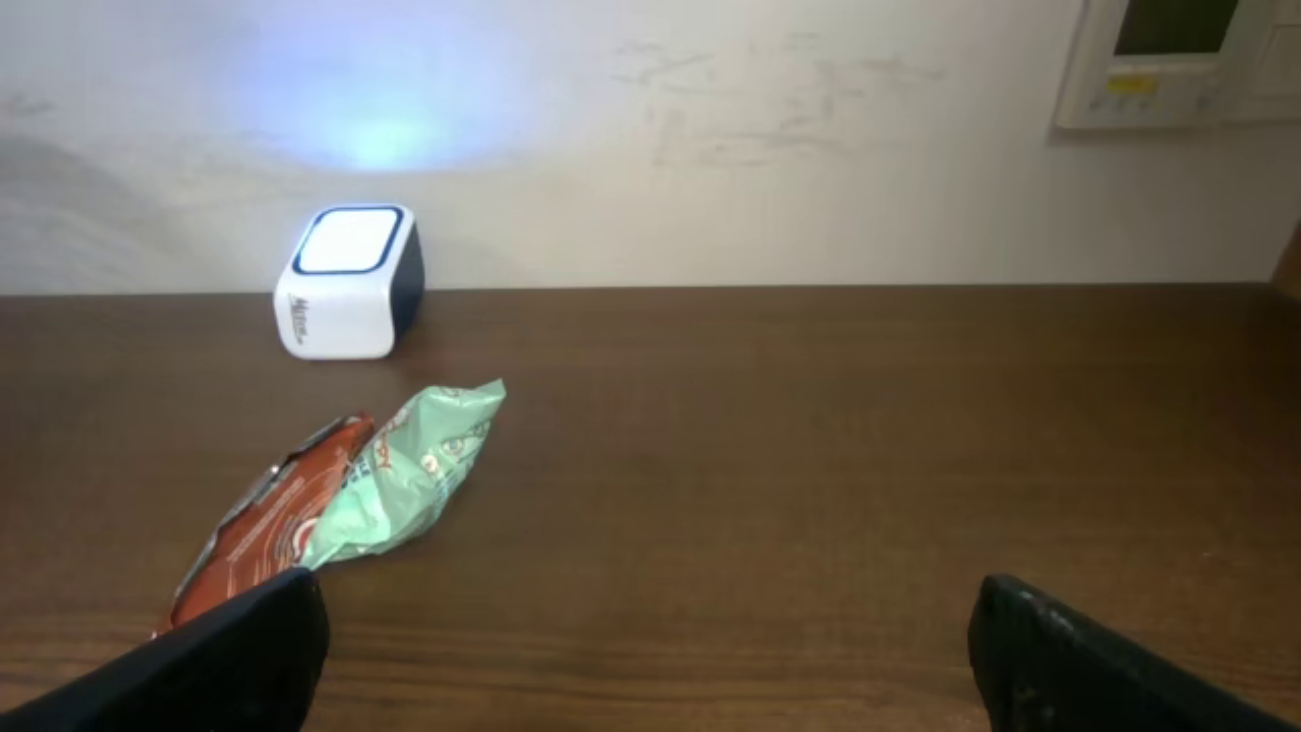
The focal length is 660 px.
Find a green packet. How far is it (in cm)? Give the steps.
Location: (413, 464)
Endpoints: (362, 447), (447, 504)
Span in pixels = √((447 - 362)² + (504 - 447)²) = 102 px
Actual span ≈ 5.1 cm
Distance from the camera = focal length · actual span / span in pixels = 660 · 5.1 / 102 = 33.0 cm
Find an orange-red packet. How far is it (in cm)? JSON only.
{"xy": [255, 547], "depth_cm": 32.6}
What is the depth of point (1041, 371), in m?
0.484
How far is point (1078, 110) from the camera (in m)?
0.542
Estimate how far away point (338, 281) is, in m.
0.497
